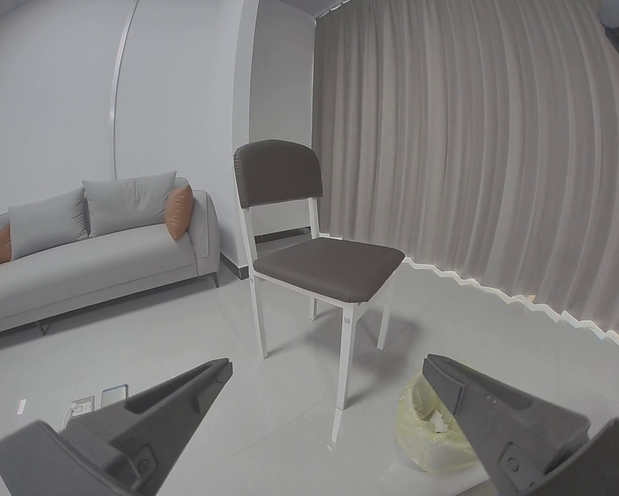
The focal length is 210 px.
point [397, 324] vs point [302, 180] nearer: point [302, 180]
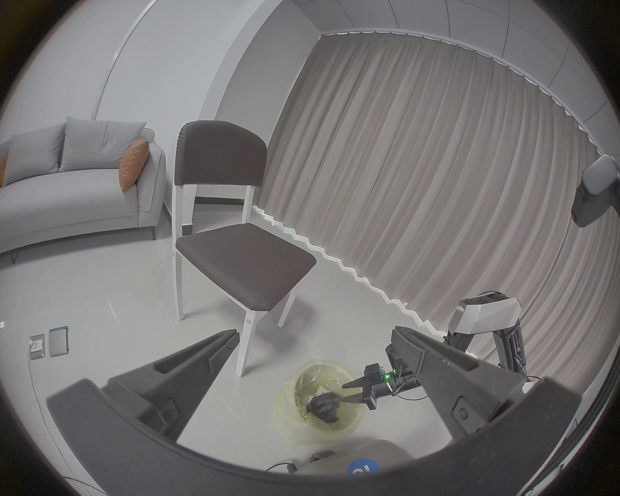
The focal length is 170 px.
point [393, 104] vs point [279, 261] nearer: point [279, 261]
